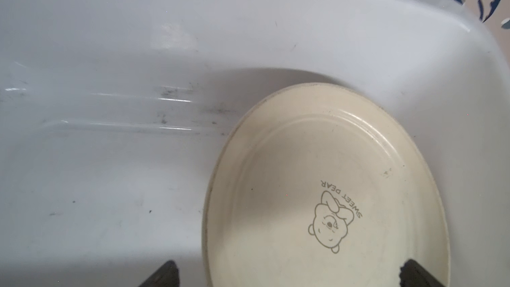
Does the left half of the photo contain more or less of the plastic bin at [129, 44] than the right half?
Answer: more
Turned upside down by a half turn, would the image show the plastic bin at [129, 44] in its right half?
Answer: yes
